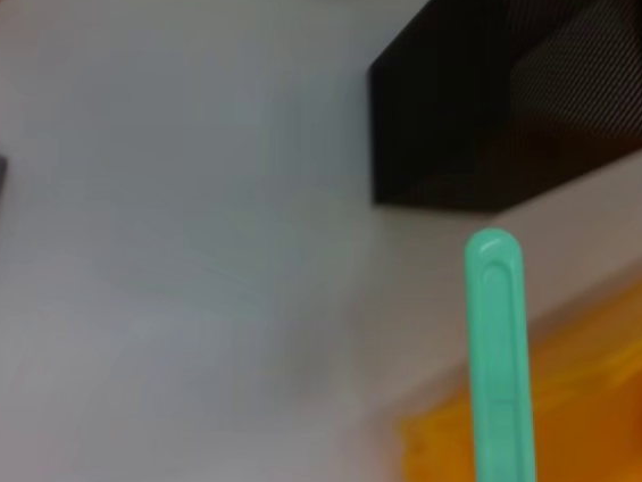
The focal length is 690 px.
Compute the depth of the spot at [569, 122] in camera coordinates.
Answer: Around 0.241 meters.
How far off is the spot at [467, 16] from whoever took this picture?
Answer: Around 0.254 meters.
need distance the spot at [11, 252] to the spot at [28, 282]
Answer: Around 0.013 meters.
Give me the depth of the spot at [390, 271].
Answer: Around 0.331 meters.
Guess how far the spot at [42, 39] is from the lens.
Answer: Around 0.292 meters.
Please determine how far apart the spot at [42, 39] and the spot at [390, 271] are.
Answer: Around 0.184 meters.
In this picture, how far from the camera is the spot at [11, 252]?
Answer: Around 0.268 meters.
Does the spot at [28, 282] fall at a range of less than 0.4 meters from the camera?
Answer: Yep.
